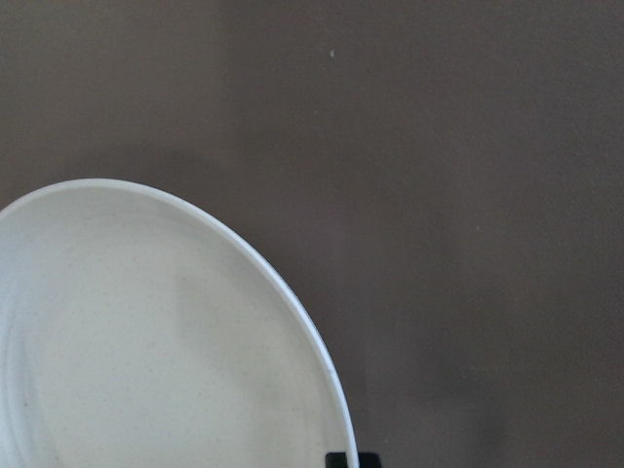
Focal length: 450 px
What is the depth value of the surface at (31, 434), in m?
Estimated at 0.223 metres.
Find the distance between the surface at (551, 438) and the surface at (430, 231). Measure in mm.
Just about 82 millimetres.
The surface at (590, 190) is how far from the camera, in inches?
That's 5.6 inches.
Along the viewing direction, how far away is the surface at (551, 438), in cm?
Approximately 15.5 centimetres.
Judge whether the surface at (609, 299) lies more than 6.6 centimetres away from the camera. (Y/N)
Y
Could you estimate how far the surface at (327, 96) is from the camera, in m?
Depth: 0.168 metres.
